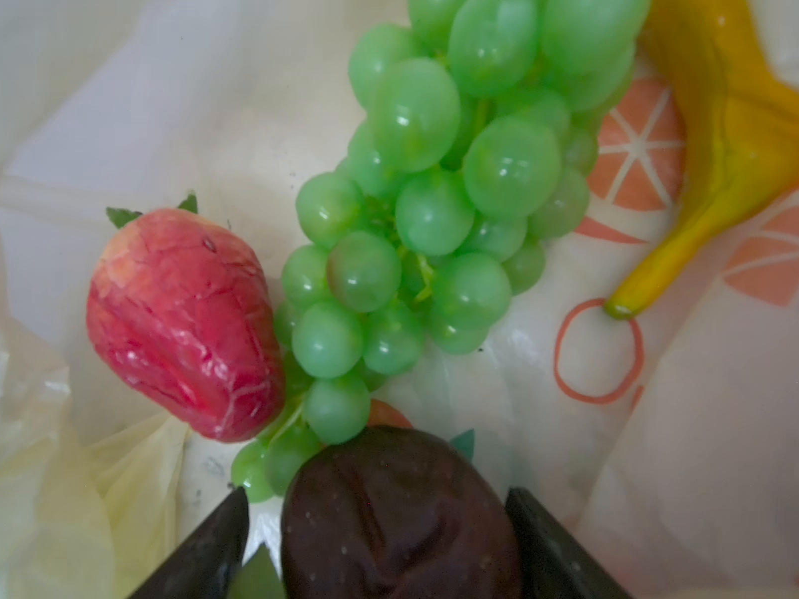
Fingertips to the yellow banana: how far? No need to be exact.
Answer:
14 cm
In the image from the wrist camera, what shift lines the gripper up on the red strawberry? No need to be exact.
Answer:
Left: 5 cm and up: 5 cm
Please report the distance between the fingertips and the dark brown wrinkled fruit. No need to be exact.
Answer:
3 cm
